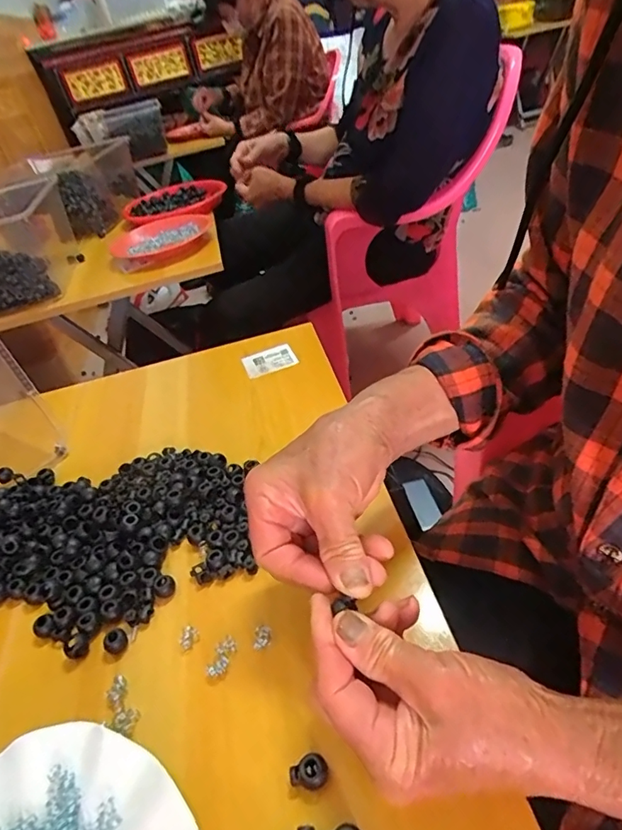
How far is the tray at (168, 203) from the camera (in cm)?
118.7
